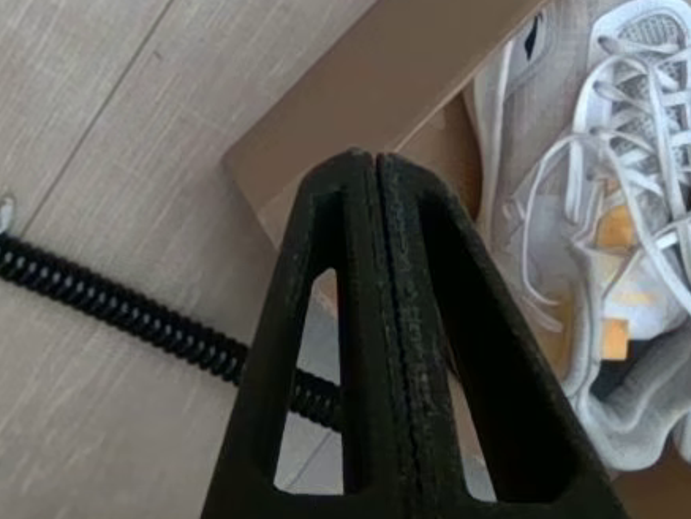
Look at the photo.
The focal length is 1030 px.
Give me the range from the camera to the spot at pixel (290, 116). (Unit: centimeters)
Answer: Roughly 47.7 centimeters.
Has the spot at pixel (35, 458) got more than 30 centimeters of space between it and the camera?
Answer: yes
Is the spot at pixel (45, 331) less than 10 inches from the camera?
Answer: no
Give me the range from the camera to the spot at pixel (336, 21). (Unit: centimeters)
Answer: Maybe 49.1 centimeters.
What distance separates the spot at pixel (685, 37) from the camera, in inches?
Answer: Close to 18.8 inches.
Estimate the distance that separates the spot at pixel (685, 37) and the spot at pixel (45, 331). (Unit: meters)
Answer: Straight line: 0.336 meters.
